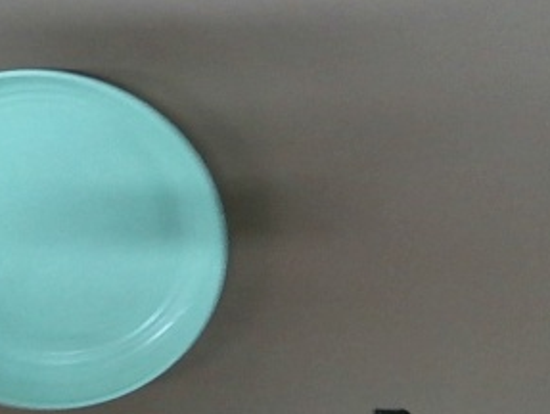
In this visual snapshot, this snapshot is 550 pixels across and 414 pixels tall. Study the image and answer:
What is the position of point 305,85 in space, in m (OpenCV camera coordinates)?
(0.016, -0.066, 0.403)

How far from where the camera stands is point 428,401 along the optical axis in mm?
483

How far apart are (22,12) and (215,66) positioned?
0.11 metres

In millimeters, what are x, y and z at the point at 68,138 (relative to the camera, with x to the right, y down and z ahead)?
(-112, -37, 393)

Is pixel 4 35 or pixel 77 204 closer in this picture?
pixel 4 35

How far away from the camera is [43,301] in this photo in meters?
0.42

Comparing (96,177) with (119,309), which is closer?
(96,177)

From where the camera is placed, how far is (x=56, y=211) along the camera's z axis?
1.338 ft

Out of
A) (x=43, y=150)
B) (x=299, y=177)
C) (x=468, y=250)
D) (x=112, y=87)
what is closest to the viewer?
(x=112, y=87)

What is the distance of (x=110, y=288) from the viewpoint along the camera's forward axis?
42.6 centimetres

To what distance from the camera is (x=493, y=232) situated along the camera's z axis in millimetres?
446

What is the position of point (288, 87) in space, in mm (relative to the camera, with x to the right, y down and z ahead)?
(7, -65, 403)

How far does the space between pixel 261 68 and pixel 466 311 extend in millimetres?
194

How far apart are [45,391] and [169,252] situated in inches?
4.33

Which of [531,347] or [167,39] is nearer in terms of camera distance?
[167,39]

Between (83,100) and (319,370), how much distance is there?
21.8 centimetres

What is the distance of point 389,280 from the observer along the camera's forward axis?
0.45 metres

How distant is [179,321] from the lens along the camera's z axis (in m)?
0.42

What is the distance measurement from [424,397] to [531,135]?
175mm

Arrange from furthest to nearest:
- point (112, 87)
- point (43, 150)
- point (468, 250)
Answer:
1. point (468, 250)
2. point (43, 150)
3. point (112, 87)

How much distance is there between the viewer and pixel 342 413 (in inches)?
18.87

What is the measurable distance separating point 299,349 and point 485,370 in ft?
0.38

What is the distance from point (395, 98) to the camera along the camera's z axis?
1.350 feet
